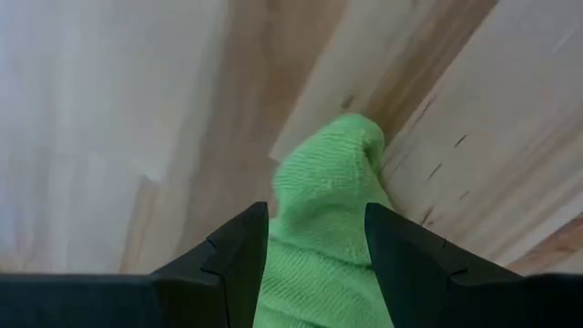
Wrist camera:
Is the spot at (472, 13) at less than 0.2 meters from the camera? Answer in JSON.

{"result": true}

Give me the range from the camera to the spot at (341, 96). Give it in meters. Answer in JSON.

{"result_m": 0.127}

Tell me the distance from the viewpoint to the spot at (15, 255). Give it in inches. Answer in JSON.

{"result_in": 8.9}

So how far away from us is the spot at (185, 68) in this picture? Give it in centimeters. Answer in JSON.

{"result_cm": 13.3}

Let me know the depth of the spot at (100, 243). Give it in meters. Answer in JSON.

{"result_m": 0.201}

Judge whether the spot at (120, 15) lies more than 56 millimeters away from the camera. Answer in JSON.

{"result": true}

